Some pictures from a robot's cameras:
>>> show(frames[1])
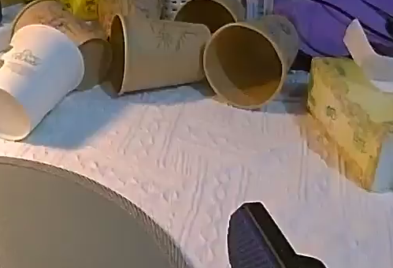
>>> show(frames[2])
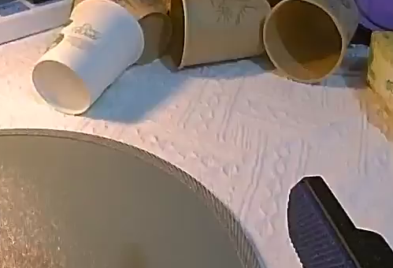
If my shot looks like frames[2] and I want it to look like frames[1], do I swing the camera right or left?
right

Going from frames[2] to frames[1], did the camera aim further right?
yes

